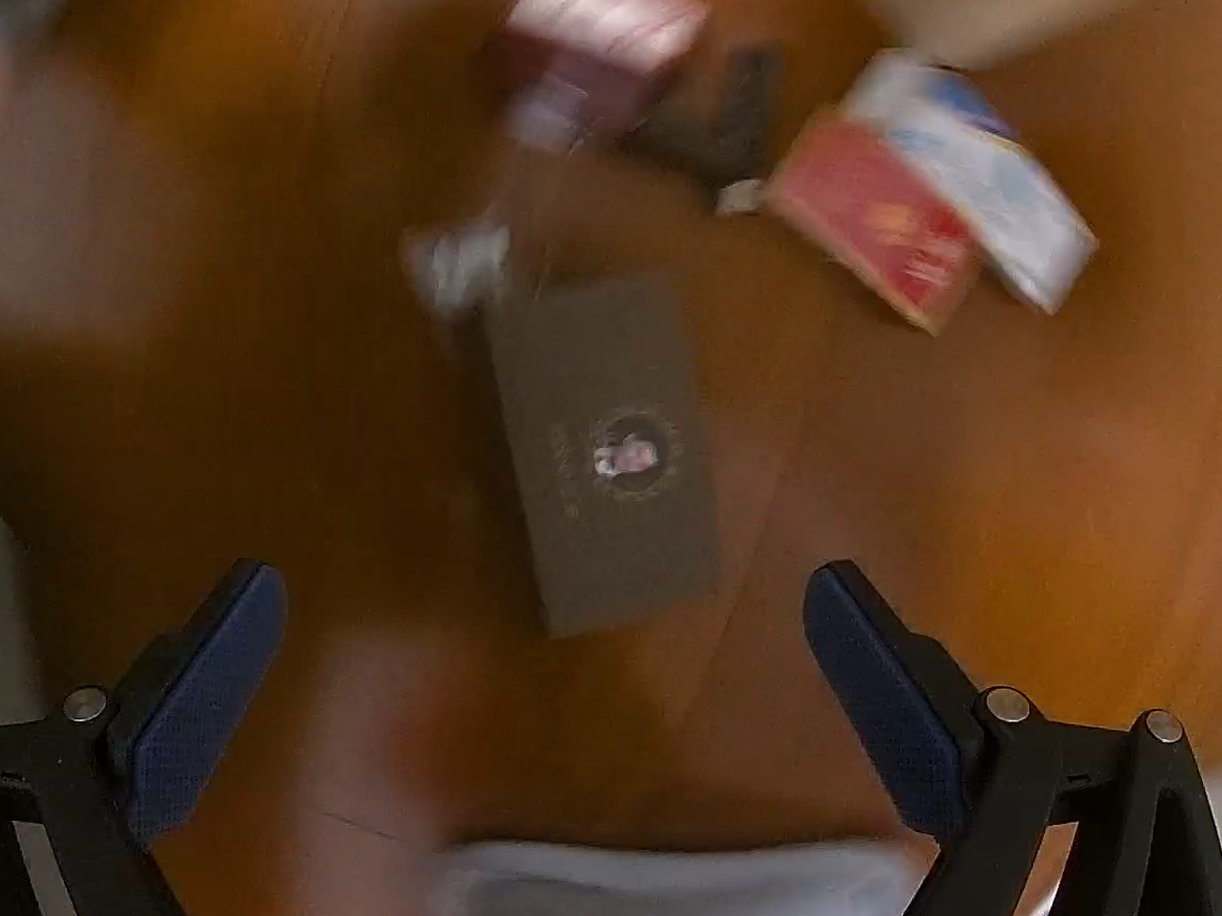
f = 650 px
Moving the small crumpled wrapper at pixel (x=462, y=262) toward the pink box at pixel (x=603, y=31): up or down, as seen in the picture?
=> up
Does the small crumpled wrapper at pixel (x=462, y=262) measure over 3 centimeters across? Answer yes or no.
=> yes
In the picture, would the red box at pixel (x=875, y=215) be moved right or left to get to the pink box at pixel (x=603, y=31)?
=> left
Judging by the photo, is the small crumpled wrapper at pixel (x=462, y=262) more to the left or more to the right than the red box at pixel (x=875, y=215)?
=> left
